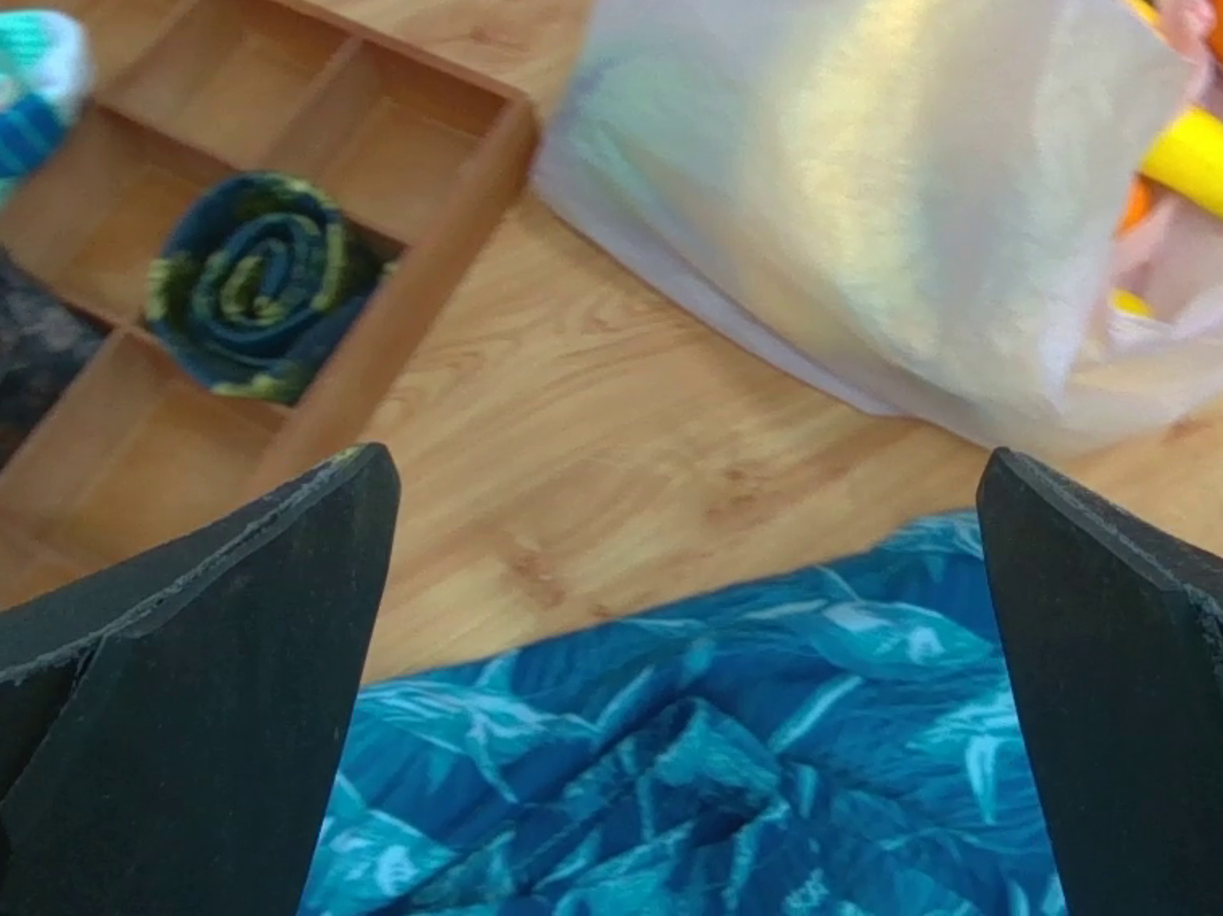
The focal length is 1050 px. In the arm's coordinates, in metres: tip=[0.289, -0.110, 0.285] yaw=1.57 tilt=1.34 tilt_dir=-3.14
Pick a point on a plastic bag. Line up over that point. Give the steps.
Plastic bag: at (880, 91)
Spot straight below the gripper: (694, 714)
Gap right in the image ≈ 0.065 m
Gap up in the image ≈ 0.200 m
Image right, in the arm's axes = (cos(yaw), sin(yaw)) = (cos(1.57), sin(1.57)) = (0.001, 1.000)
Image up, in the arm's axes = (-sin(yaw), cos(yaw)) = (-1.000, 0.001)
Move = gap right * image right + gap up * image up = 0.065 * (0.001, 1.000) + 0.200 * (-1.000, 0.001) = (-0.200, 0.065) m
New position = tip + move = (0.289, -0.110) + (-0.200, 0.065) = (0.089, -0.045) m
Length of the move = sqrt((-0.200)^2 + 0.065^2) = 0.210 m
Lined up before the move (within 0.02 m)? 0.210 >= 0.02, so no
